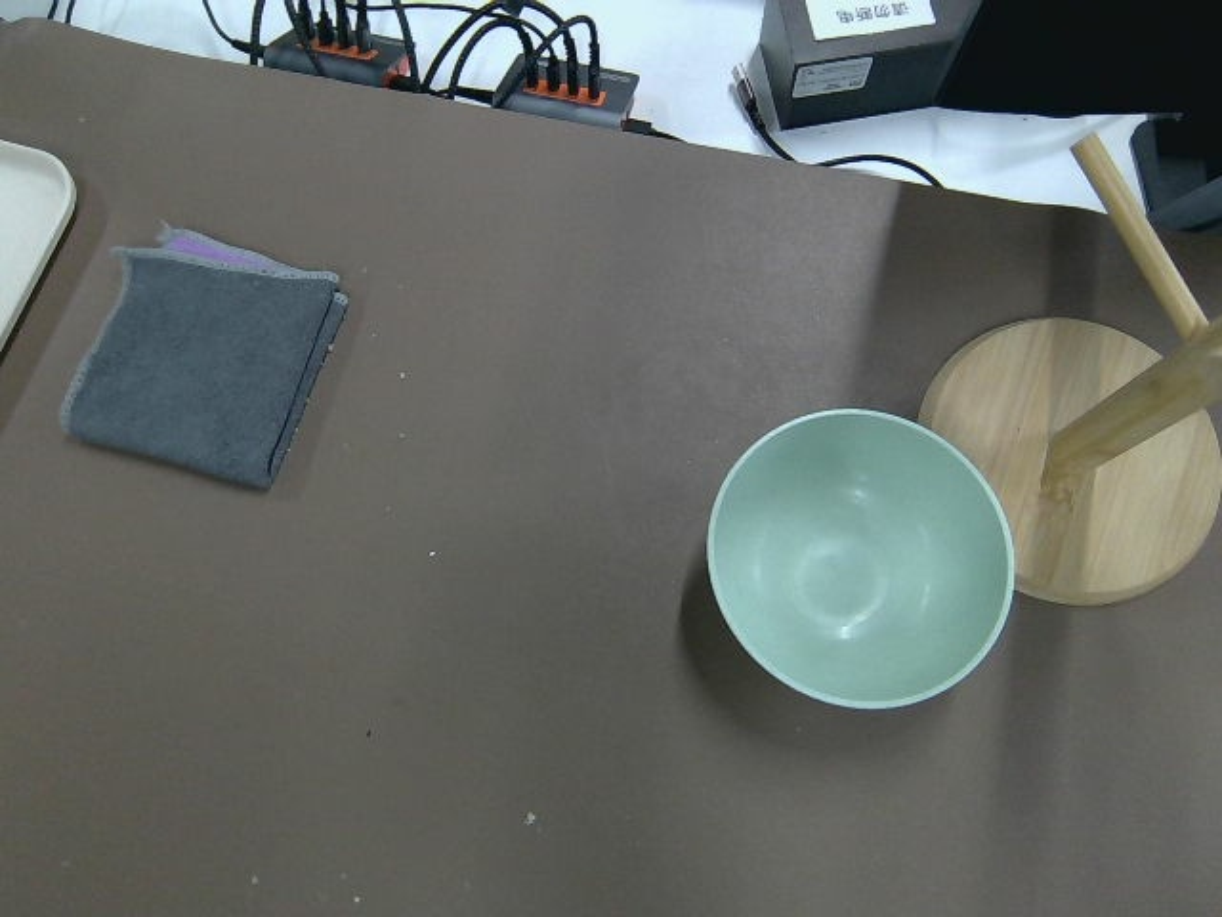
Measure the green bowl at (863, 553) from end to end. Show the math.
True size ~ 13.4 cm
Endpoints: (750, 448), (971, 670)
Size in the image = sqrt((971 - 750)**2 + (670 - 448)**2) = 313 px
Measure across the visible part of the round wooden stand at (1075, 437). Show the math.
True size ~ 14.8 cm
Endpoints: (1011, 325), (1160, 583)
Size in the image = sqrt((1160 - 1011)**2 + (583 - 325)**2) = 298 px
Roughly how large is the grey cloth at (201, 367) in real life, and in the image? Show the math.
True size ~ 12.9 cm
Endpoints: (173, 463), (236, 249)
Size in the image = sqrt((236 - 173)**2 + (463 - 249)**2) = 223 px
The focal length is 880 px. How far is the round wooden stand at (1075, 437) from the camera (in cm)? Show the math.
Distance = focal length * true size / size in the image = 880 * 14.8 / 298 = 43.7 cm
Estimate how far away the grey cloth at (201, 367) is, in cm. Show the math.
Distance = focal length * true size / size in the image = 880 * 12.9 / 223 = 50.9 cm
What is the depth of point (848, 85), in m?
0.608
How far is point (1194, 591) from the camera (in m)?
0.437
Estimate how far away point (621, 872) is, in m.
0.411
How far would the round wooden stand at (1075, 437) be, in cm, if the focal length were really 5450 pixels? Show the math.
Distance = focal length * true size / size in the image = 5450 * 14.8 / 298 = 270.7 cm
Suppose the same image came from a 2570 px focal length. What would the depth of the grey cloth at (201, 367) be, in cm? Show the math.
Distance = focal length * true size / size in the image = 2570 * 12.9 / 223 = 148.7 cm
